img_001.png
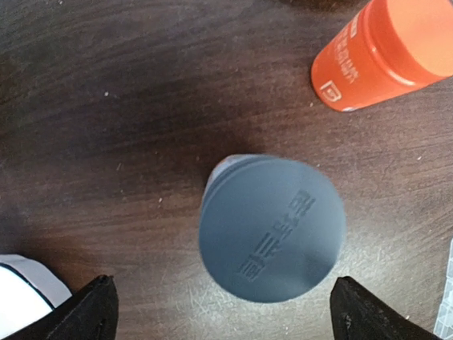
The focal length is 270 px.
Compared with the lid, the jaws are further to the left in the image.
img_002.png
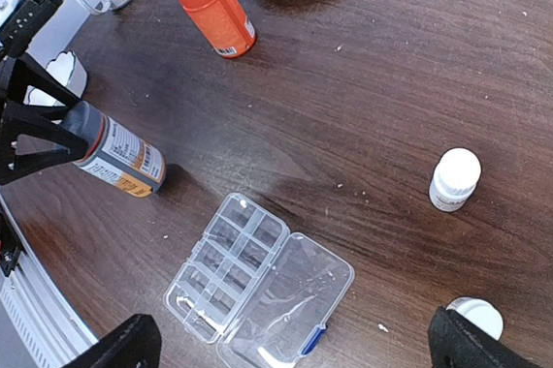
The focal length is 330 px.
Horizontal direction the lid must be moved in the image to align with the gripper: right.
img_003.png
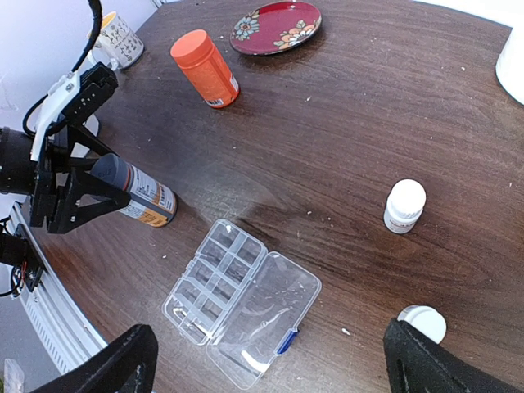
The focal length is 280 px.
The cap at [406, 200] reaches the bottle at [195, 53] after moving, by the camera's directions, 19.4 cm left, 17.0 cm up and 9.1 cm forward.
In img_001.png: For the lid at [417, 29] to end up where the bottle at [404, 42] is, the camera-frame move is 0.9 cm left, 0.8 cm down and 0.0 cm forward.
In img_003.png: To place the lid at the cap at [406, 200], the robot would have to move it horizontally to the right in the image.
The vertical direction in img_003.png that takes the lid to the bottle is up.
